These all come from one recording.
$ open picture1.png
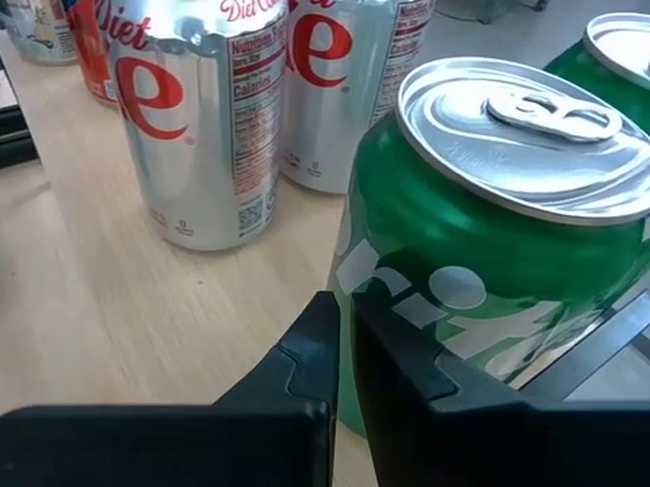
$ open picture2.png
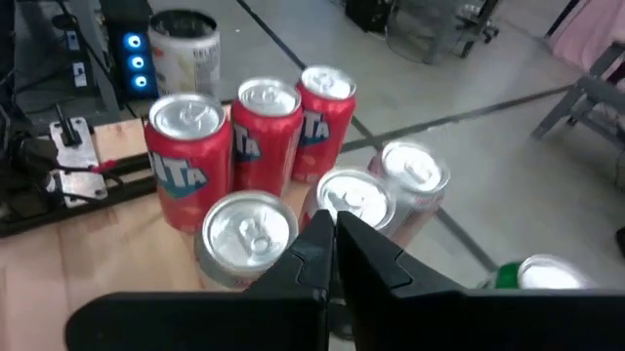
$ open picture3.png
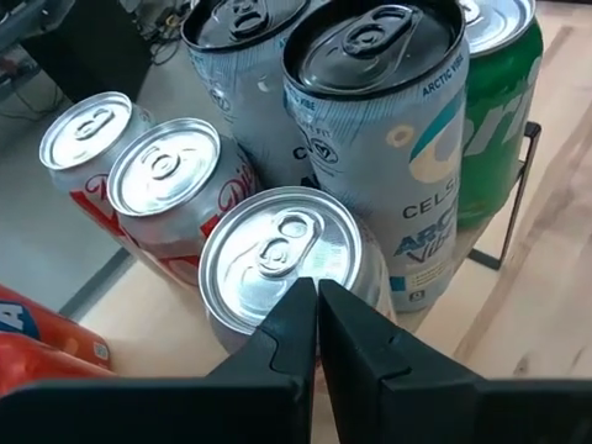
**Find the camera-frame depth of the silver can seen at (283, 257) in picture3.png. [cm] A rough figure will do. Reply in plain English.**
Around 13 cm.

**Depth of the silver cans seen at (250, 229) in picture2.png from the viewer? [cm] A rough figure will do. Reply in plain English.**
Estimated at 18 cm.

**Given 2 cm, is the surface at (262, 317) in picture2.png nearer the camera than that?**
no

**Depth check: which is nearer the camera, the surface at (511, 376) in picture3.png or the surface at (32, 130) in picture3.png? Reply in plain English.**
The surface at (511, 376) in picture3.png is nearer the lens.

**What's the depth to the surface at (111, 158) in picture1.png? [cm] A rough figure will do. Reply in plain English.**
Approximately 25 cm.

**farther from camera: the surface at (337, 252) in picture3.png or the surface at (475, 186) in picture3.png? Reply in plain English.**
The surface at (475, 186) in picture3.png.

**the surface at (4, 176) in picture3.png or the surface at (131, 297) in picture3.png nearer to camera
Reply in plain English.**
I'd say the surface at (131, 297) in picture3.png.

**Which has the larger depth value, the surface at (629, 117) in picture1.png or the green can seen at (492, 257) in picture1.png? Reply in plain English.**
My answer is the surface at (629, 117) in picture1.png.

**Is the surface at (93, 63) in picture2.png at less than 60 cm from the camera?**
no

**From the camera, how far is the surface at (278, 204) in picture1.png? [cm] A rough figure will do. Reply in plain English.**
Depth: 24 cm.

